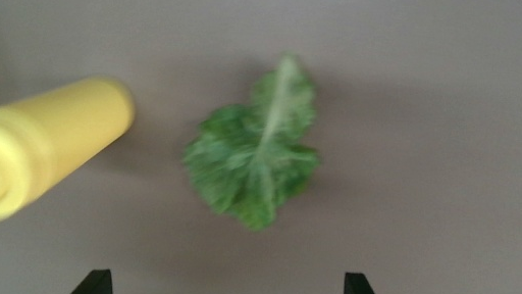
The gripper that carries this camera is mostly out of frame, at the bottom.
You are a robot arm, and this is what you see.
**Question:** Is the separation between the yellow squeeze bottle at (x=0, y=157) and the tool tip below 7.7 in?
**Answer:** yep

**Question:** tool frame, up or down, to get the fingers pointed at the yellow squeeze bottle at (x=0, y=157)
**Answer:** up

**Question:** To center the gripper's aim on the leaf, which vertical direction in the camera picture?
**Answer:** up

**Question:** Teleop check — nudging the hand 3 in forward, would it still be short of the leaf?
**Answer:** yep

